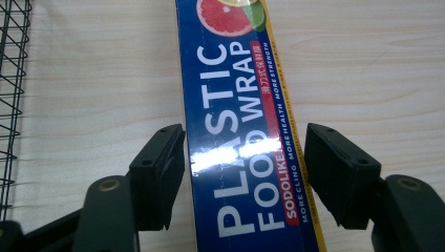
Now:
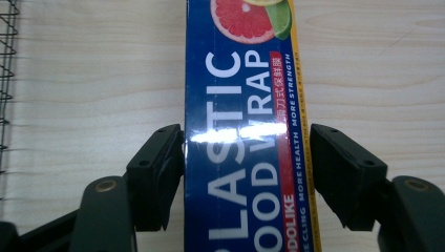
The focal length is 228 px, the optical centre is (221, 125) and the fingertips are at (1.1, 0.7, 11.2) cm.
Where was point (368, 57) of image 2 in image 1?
[350, 76]
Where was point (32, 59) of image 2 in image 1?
[38, 97]
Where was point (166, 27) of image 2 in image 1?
[162, 61]
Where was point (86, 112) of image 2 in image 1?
[89, 144]
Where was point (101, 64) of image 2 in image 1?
[103, 98]
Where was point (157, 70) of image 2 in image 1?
[155, 100]
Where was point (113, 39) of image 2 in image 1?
[114, 74]
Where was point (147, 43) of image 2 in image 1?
[145, 76]
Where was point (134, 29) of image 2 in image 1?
[133, 64]
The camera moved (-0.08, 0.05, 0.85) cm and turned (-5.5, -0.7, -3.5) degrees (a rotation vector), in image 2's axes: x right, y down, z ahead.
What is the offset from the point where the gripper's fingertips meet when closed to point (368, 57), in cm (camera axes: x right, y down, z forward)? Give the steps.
In image 1: (350, 76)
Lens distortion: small
With the camera's turn undone = (350, 76) rotated by (5.5, 0.7, 3.5) degrees = (360, 61)
Shift in x = 360 - 368 = -8 px, too small to triangulate
Depth by eye ≈ 17.5 cm
Right of the camera = (x - centre x) · depth / focal length = (368 - 221) · 17.5 / 228 = 11.3 cm
Down from the camera = (y - centre y) · depth / focal length = (57 - 125) · 17.5 / 228 = -5.2 cm
From the fingertips = (right, down, depth) - fingertips = (11.3, -5.2, 17.5) - (1.1, 0.7, 11.2) = (10.2, -5.9, 6.3) cm
Between the fingers? no
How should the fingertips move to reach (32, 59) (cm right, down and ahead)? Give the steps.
In image 1: (38, 97)
Lens distortion: small
With the camera's turn undone = (38, 97) rotated by (5.5, 0.7, 3.5) degrees = (42, 64)
Shift in x = 42 - 32 = 10 px
Pixels from centre = 42 - 221 = -179 px
Depth = (focal length · move right - pixels from centre · move ahead) / shift = (228 · (-0.08) - (-179) · 0.85) / 10 = (-18.24 - (-152.15)) / 10 = 133.91 / 10 = 13.4 cm
Right of the camera ≈ -11.3 cm
Down from the camera ≈ -3.9 cm
From the fingertips = (right, down, depth) - fingertips = (-11.3, -3.9, 13.4) - (1.1, 0.7, 11.2) = (-12.4, -4.6, 2.2) cm
Between the fingers? no
